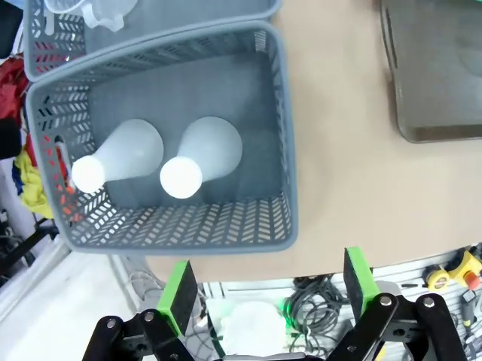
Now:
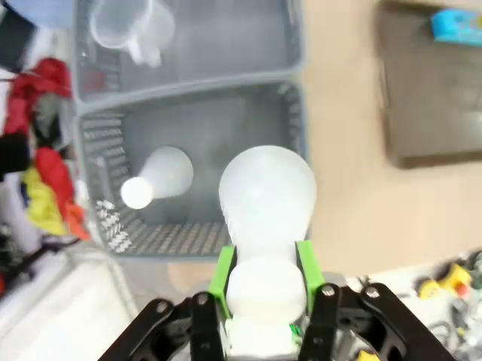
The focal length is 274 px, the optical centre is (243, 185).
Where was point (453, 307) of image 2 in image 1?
[462, 299]
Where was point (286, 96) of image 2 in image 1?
[267, 51]
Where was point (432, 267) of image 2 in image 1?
[443, 256]
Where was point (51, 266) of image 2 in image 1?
[47, 251]
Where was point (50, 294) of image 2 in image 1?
[46, 280]
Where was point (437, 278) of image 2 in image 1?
[448, 268]
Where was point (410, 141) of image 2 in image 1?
[421, 110]
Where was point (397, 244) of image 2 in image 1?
[404, 231]
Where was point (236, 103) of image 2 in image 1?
[210, 65]
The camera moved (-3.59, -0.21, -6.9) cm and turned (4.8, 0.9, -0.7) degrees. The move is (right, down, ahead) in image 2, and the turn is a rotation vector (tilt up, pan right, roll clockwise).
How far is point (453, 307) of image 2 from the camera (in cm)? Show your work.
In image 1: (462, 299)
Lens distortion: too large to triangulate
Depth by eye ≈ 62.2 cm
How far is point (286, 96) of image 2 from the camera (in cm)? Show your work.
In image 1: (267, 51)
Lens distortion: too large to triangulate
Depth by eye ≈ 38.8 cm
